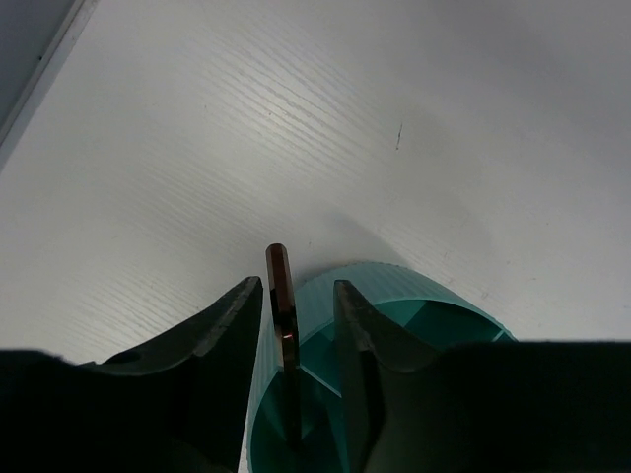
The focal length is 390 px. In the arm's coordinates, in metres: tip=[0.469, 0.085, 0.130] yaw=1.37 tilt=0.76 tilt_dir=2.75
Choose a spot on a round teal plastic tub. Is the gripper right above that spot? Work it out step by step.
Round teal plastic tub: at (410, 310)
Where the gripper would land: (296, 284)
Error right in the picture ≈ 0.087 m
Error up in the picture ≈ -0.042 m
Picture right, in the arm's axes = (cos(yaw), sin(yaw)) = (cos(1.37), sin(1.37)) = (0.199, 0.980)
Picture up, in the arm's axes = (-sin(yaw), cos(yaw)) = (-0.980, 0.199)
Move = error right * picture right + error up * picture up = 0.087 * (0.199, 0.980) + (-0.042) * (-0.980, 0.199) = (0.058, 0.077) m
Target = tip + move = (0.469, 0.085) + (0.058, 0.077) = (0.527, 0.162) m
Distance to move = sqrt(0.058^2 + 0.077^2) = 0.096 m
Lined up (within 0.02 m)? 0.096 >= 0.02, so no
